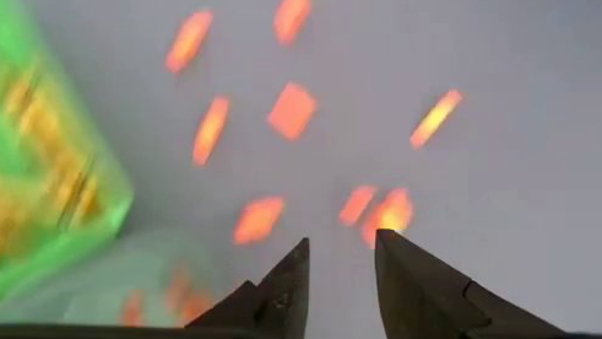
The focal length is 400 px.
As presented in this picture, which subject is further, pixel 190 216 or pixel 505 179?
pixel 505 179

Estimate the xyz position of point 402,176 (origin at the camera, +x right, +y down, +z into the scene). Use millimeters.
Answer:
(70, 5, 277)

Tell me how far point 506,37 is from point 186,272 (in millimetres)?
283

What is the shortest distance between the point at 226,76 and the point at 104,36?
0.262 feet

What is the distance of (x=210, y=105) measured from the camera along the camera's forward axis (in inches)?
10.14

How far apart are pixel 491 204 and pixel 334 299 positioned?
0.434 feet

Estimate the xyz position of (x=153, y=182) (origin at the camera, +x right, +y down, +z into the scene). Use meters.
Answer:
(-0.092, 0.008, 0.248)

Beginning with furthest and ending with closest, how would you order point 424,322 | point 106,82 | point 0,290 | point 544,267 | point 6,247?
1. point 544,267
2. point 106,82
3. point 6,247
4. point 0,290
5. point 424,322

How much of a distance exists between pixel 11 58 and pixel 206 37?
11.6cm

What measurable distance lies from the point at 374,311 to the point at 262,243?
88mm

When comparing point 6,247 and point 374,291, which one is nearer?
point 6,247

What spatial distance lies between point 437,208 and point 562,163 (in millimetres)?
108

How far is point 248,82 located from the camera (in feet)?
0.865

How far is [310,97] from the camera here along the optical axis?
10.63 inches

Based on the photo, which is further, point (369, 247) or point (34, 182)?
point (369, 247)

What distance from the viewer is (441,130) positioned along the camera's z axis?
285 millimetres

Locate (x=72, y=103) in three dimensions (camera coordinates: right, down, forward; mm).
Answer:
(-141, -40, 243)

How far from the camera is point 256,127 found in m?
0.262

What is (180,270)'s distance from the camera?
0.232m

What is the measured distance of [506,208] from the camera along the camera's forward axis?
28.8 centimetres

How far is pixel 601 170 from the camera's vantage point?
1.002 feet

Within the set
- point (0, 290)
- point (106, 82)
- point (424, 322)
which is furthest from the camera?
point (106, 82)

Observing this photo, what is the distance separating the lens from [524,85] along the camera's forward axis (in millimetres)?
301
